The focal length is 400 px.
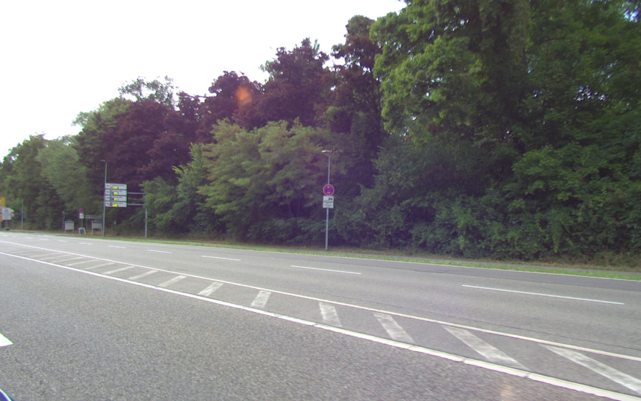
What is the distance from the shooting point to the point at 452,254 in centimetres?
1747

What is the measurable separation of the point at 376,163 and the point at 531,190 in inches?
316

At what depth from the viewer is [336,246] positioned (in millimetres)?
23817

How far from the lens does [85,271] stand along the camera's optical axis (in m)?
12.3

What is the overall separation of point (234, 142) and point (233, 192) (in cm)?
431

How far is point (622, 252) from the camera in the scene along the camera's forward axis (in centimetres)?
1424

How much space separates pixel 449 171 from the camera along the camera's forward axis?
1862 cm

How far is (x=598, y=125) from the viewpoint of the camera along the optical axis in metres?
15.5

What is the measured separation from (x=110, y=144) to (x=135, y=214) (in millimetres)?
8462

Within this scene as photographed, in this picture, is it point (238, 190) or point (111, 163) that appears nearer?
point (238, 190)

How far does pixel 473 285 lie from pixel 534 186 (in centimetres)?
825

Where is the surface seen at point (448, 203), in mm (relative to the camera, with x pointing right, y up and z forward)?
(5926, -127, 18243)

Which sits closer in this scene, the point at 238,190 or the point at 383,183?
the point at 383,183

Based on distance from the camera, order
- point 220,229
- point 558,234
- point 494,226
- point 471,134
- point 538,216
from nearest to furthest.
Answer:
point 558,234, point 538,216, point 494,226, point 471,134, point 220,229

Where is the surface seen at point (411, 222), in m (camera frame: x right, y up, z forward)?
(4.65, -1.09, 20.24)

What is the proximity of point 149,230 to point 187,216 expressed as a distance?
35.6 ft

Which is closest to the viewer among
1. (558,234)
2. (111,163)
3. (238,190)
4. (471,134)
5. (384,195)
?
(558,234)

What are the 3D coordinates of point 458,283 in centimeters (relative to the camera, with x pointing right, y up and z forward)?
(324, -189, 918)

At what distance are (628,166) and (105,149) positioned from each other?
49195 mm

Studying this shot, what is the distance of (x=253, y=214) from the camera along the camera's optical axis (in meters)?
28.5

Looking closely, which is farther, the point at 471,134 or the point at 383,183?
the point at 383,183

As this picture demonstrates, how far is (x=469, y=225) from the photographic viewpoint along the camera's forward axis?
54.6 ft

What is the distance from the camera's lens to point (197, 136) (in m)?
40.4
